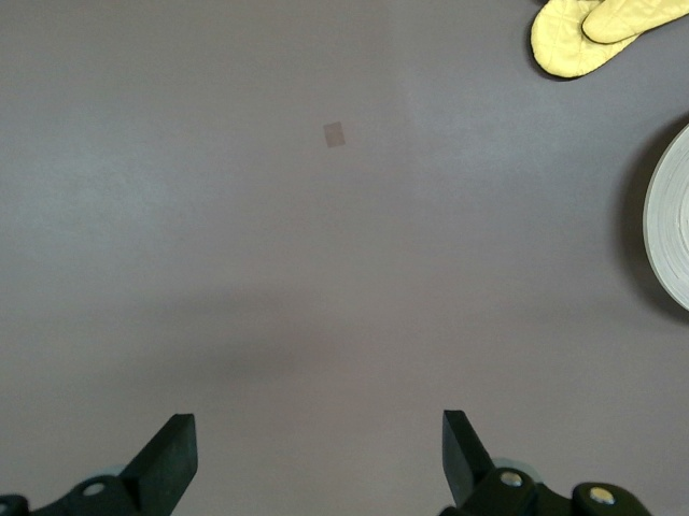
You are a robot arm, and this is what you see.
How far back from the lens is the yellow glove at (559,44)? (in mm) approx. 510 mm
